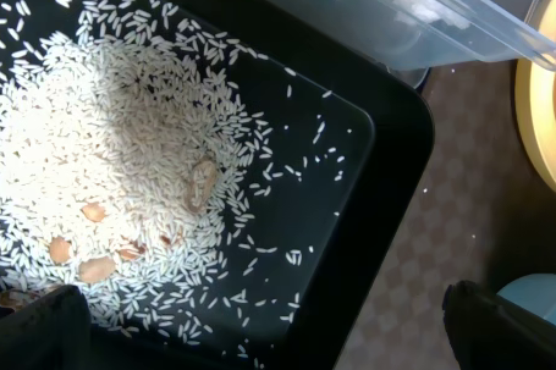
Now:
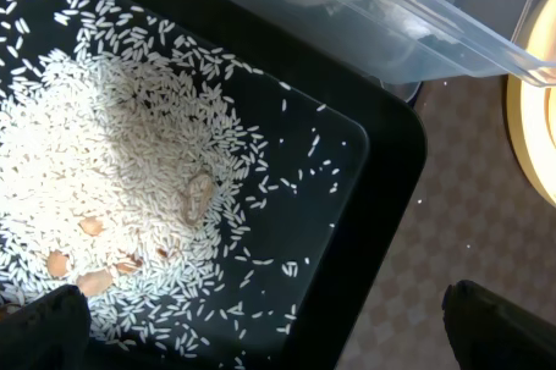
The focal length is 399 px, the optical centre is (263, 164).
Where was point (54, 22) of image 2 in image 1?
[55, 4]
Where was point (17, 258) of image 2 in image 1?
[19, 243]
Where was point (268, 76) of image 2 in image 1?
[273, 61]
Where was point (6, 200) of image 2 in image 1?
[8, 185]
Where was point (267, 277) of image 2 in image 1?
[270, 265]
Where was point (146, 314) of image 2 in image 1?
[148, 301]
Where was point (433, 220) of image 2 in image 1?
[438, 209]
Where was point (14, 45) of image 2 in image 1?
[14, 28]
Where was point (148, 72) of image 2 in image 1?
[151, 56]
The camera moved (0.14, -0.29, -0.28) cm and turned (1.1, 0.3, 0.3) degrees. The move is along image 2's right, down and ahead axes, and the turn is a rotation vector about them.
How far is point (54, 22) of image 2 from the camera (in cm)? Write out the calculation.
Match in image 1: (55, 4)
Lens distortion: small
Without the rotation = (55, 4) rotated by (-1.1, -0.3, -0.3) degrees = (53, 13)
Disparity in y = 13 - 22 = -9 px, too small to triangulate
Estimated depth ≈ 18.9 cm
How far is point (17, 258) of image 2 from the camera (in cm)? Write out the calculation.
Match in image 1: (19, 243)
Lens distortion: small
Without the rotation = (19, 243) rotated by (-1.1, -0.3, -0.3) degrees = (16, 253)
Disparity in y = 253 - 258 = -5 px, too small to triangulate
Estimated depth ≈ 19.1 cm
